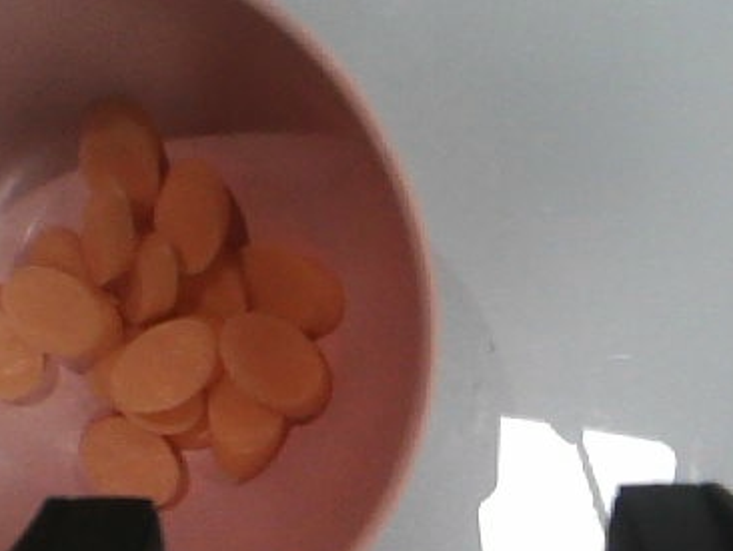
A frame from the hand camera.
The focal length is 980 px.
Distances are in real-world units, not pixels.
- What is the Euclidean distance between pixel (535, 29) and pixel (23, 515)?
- approximately 15.7 cm
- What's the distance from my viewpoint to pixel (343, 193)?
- approximately 20.8 cm
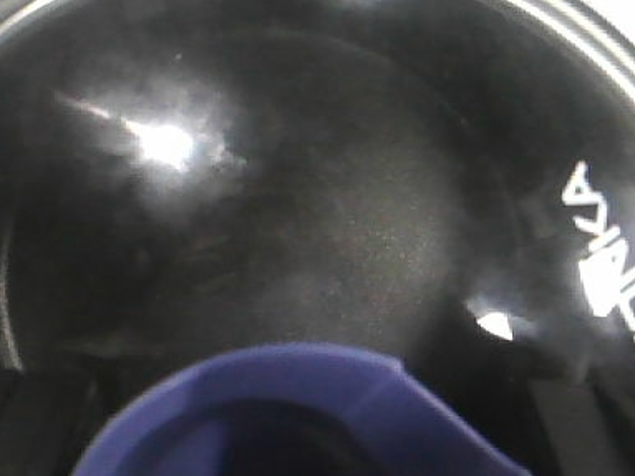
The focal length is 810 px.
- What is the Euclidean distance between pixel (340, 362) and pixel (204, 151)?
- approximately 8.3 cm
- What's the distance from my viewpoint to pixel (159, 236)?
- approximately 16.2 cm
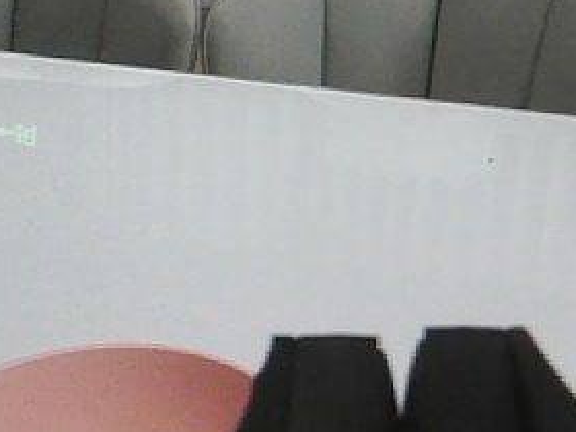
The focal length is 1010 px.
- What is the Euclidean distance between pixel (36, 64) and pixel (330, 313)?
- approximately 47.2 cm
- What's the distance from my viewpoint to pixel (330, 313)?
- approximately 54.5 cm
